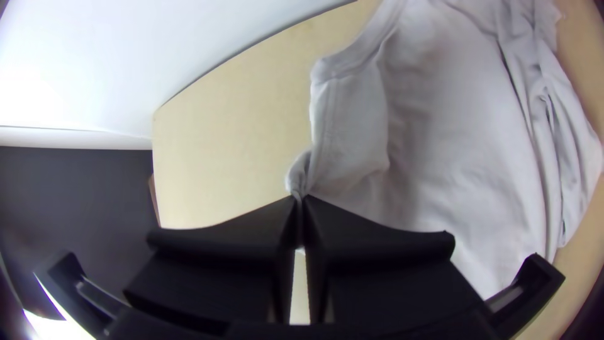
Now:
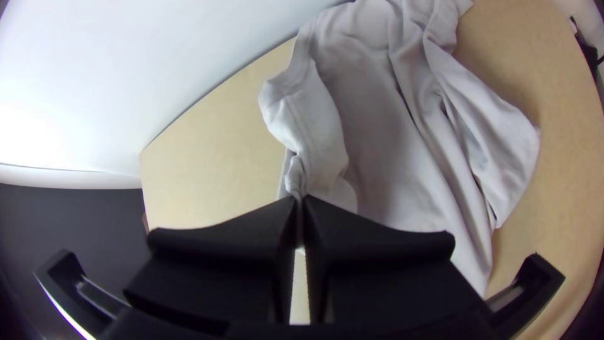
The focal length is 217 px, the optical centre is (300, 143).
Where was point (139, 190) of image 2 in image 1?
[150, 153]
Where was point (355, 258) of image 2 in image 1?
on the gripper
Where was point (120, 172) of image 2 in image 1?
[129, 133]
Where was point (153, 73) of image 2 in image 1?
[185, 13]
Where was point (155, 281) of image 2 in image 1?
on the gripper
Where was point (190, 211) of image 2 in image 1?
[212, 189]
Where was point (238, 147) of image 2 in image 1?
[295, 117]
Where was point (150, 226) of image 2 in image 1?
[158, 198]
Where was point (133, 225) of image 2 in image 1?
[138, 189]
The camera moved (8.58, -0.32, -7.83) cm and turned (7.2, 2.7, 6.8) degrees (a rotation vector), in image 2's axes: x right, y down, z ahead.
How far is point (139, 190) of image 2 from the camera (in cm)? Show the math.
Same point in image 1: (150, 153)
Lens distortion: too large to triangulate
Estimated depth ≈ 134.8 cm
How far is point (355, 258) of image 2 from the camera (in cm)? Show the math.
Same point in image 1: it moves with the camera, so can't triangulate
Estimated depth ≈ 3.6 cm
